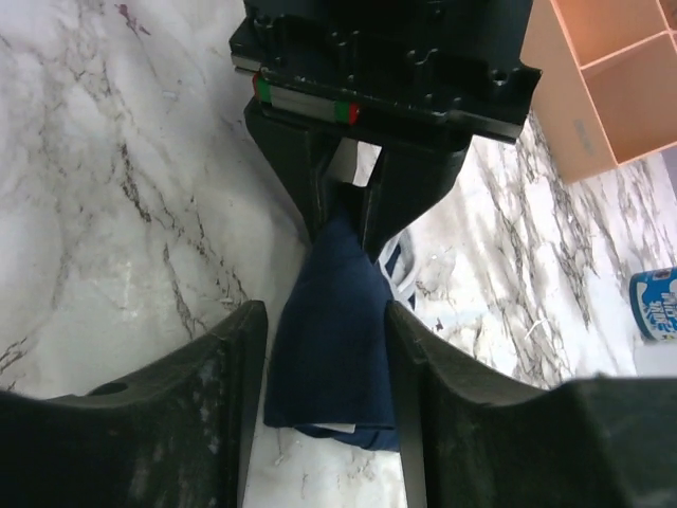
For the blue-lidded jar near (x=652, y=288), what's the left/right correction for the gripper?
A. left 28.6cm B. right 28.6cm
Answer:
B
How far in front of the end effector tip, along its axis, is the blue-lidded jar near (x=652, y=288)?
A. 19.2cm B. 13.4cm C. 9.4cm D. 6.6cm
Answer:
B
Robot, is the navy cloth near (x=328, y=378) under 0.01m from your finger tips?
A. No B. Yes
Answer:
A
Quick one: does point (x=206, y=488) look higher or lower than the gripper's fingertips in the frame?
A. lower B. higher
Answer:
A
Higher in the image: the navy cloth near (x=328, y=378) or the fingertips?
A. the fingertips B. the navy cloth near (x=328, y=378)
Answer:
A
